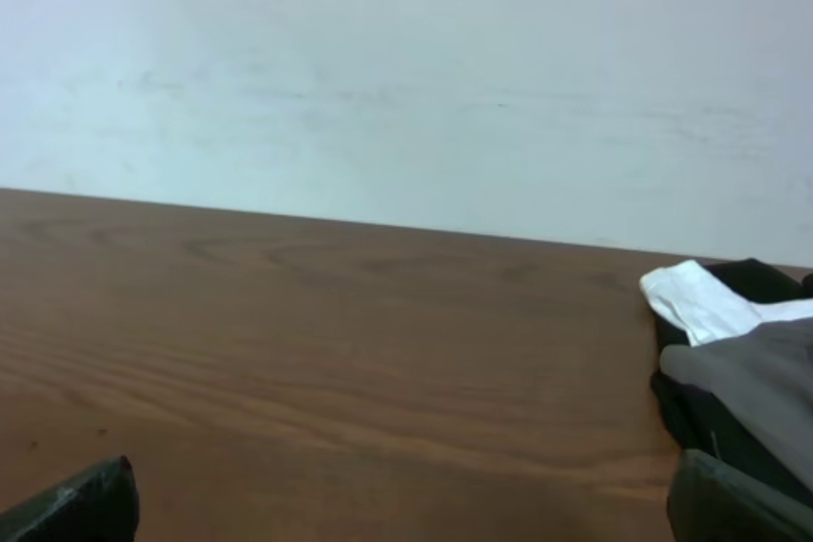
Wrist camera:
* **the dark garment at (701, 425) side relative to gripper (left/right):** right
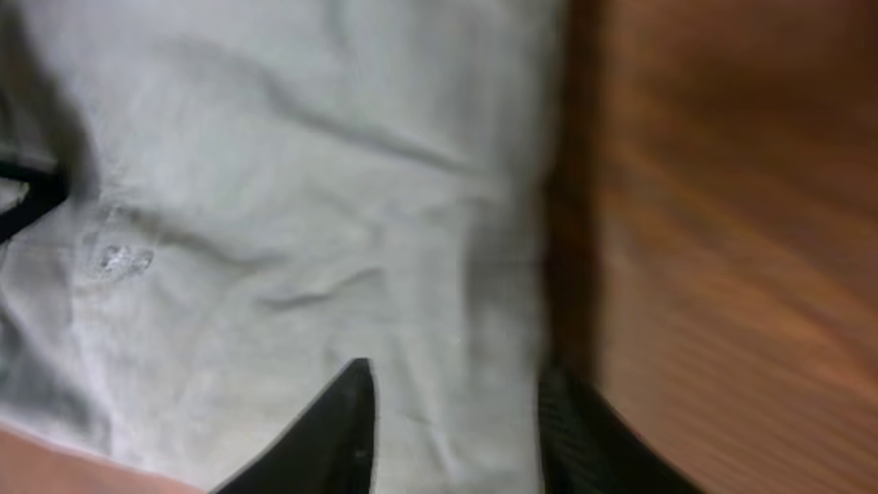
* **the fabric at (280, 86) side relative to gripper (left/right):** left
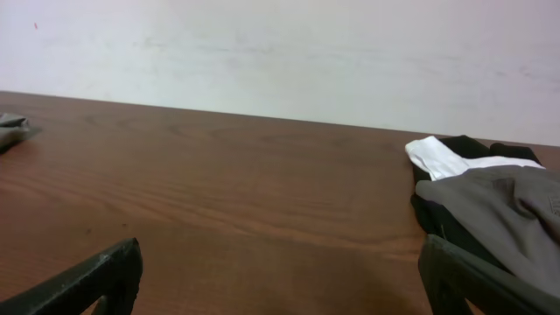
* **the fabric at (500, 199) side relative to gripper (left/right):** right
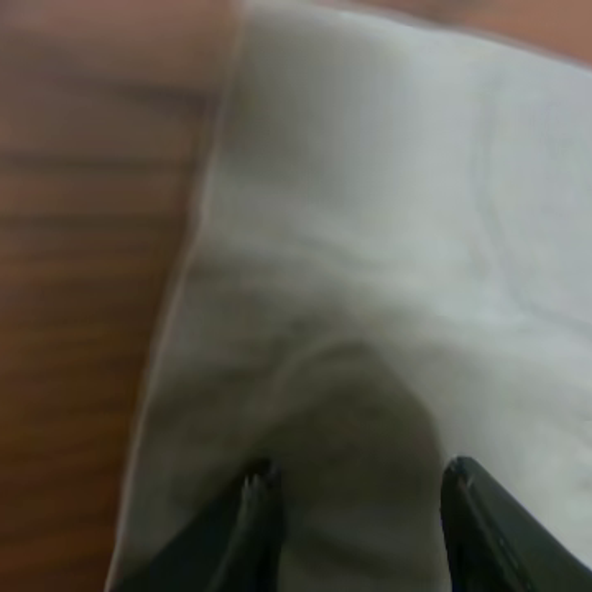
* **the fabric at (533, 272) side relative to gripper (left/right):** right
